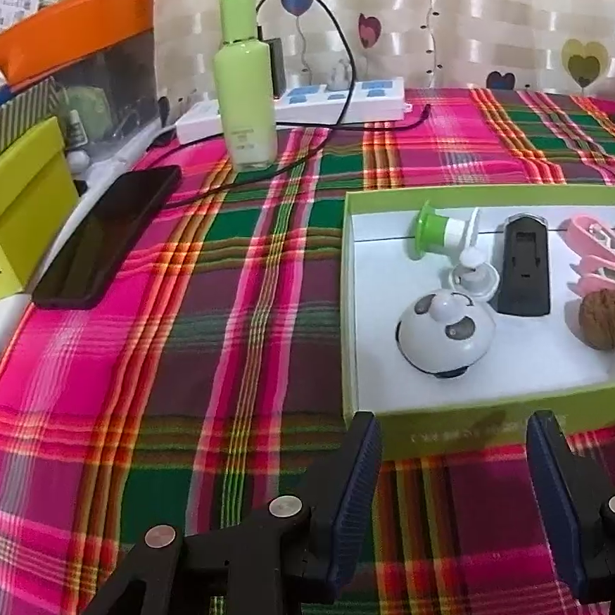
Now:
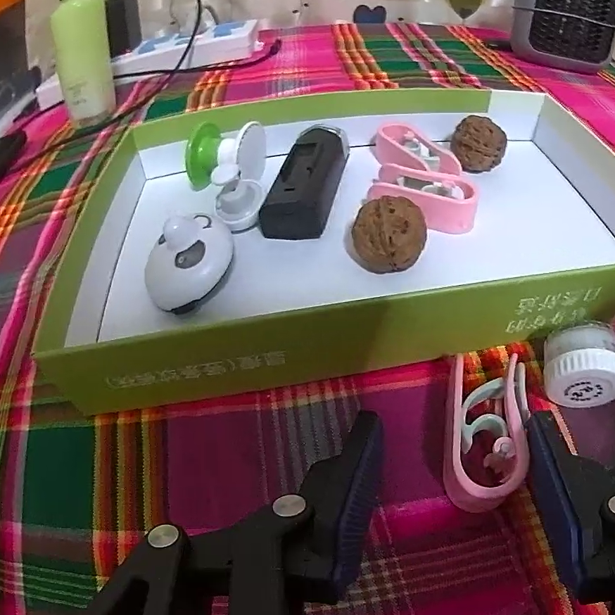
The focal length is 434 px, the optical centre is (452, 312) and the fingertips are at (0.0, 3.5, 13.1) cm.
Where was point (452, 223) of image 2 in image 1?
out of view
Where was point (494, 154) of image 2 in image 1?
out of view
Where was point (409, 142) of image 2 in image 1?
[597, 233]
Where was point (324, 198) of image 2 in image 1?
[546, 283]
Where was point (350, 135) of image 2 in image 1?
[548, 223]
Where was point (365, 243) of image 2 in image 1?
[595, 327]
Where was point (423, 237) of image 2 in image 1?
out of view
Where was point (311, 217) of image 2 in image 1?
[541, 299]
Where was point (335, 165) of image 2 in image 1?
[546, 252]
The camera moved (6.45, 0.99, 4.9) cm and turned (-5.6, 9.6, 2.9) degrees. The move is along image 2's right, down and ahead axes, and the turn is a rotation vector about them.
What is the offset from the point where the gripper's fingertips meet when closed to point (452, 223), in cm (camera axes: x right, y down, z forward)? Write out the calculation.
Same point in image 1: out of view, so can't triangulate
Depth ≈ 18.2 cm
Right of the camera = (x - centre x) * depth / focal length = (452 - 452) * 18.2 / 434 = 0.0 cm
Down from the camera = (y - centre y) * depth / focal length = (223 - 312) * 18.2 / 434 = -3.7 cm
From the fingertips = (right, down, depth) - fingertips = (0.0, -3.7, 18.2) - (0.0, 3.5, 13.1) = (0.0, -7.2, 5.1) cm
Between the fingers? no
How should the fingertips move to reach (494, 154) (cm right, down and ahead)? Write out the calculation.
Same point in image 1: out of view, so can't triangulate
Depth ≈ 21.0 cm
Right of the camera ≈ 2.1 cm
Down from the camera ≈ -8.1 cm
From the fingertips = (right, down, depth) - fingertips = (2.1, -8.1, 21.0) - (0.0, 3.5, 13.1) = (2.1, -11.6, 7.9) cm
Between the fingers? no
